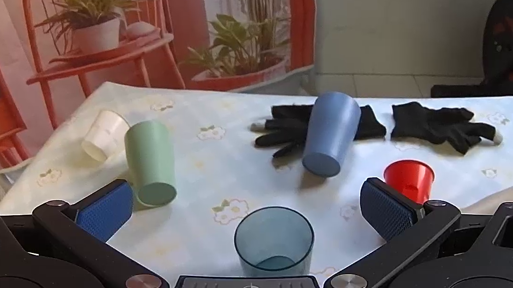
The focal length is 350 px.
Is the blue cup at pixel (x=337, y=113) small enough across to fit a 2 cm opening?
Answer: no
Q: distance between the red cup at pixel (x=409, y=176) and the blue cup at pixel (x=337, y=113)? Give it in centimetres. Leave out the unit.
Answer: 13.3
Which lies at a shorter distance from the camera: the red cup at pixel (x=409, y=176) or the white cup at pixel (x=103, y=140)?
Answer: red cup
How far from the camera would you say the green cup at pixel (x=150, y=157) is? Give it in centimetres. Leave out the unit.
Answer: 41.4
